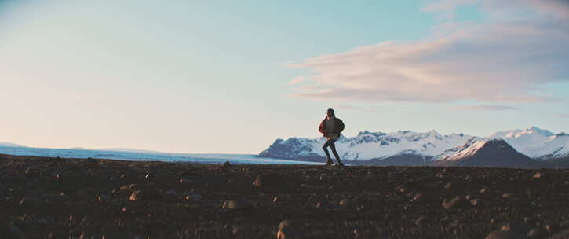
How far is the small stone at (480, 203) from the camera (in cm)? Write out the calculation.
Edge pixels: (469, 201), (490, 203)
True size ≈ 40.5 cm
Apparent size = sqrt((490 - 469)^2 + (203 - 201)^2) = 21 px
Focal length ≈ 480 px
Distance from the camera = focal length * true size / apparent size = 480 * 40.5 / 21 = 925.7 cm
